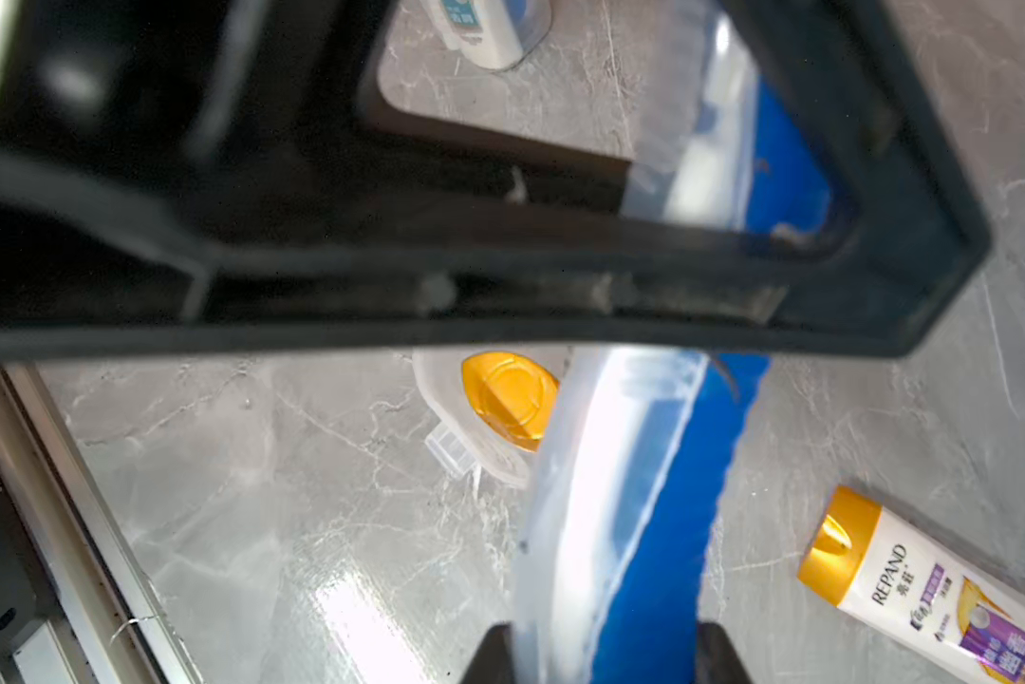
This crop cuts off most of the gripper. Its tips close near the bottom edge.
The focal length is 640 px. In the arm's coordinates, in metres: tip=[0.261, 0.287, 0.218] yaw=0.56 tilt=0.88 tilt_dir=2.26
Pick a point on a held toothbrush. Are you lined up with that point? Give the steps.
Held toothbrush: at (630, 527)
Where the gripper would land if lowered straight down: (608, 657)
Gap right in the image ≈ 0.007 m
Gap up in the image ≈ 0.015 m
Image right, in the arm's axes = (cos(yaw), sin(yaw)) = (cos(0.56), sin(0.56)) = (0.847, 0.531)
Image up, in the arm's axes = (-sin(yaw), cos(yaw)) = (-0.531, 0.847)
Move = gap right * image right + gap up * image up = 0.007 * (0.847, 0.531) + 0.015 * (-0.531, 0.847) = (-0.002, 0.016) m
Goal = tip + move = (0.261, 0.287) + (-0.002, 0.016) = (0.259, 0.303) m
Length of the move = sqrt((-0.002)^2 + 0.016^2) = 0.016 m
Lined up (within 0.02 m)? 0.016 < 0.02, so yes
